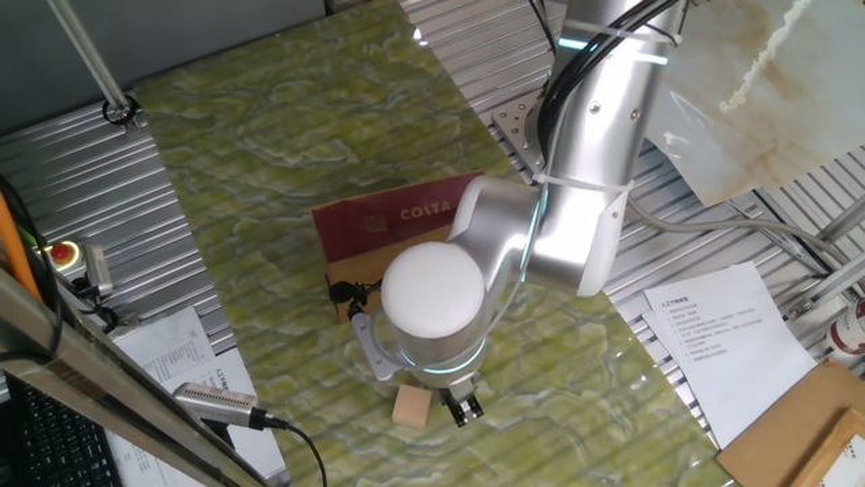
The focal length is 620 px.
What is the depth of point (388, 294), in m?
0.533
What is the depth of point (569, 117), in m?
0.573
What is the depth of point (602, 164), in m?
0.578
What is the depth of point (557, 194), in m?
0.600
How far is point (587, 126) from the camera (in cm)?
56.7
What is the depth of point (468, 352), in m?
0.627
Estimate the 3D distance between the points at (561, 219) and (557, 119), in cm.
9.5
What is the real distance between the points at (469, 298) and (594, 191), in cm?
16.5
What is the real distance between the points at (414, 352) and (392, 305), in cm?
9.8
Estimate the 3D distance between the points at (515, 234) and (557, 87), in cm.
14.3
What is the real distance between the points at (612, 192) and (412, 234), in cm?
19.6
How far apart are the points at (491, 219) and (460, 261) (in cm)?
8.5
